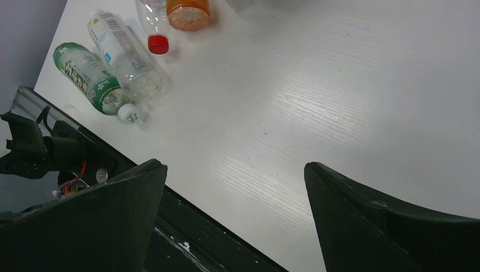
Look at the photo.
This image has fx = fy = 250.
(1) distance from camera to the bottle at (77, 63)? Reply in plain English.
Solution: 0.43 m, roughly.
(2) My fingers vs the bottle at (77, 63): how far apart, left to right? Reply in plain English.
Solution: About 0.28 m to the left, I think.
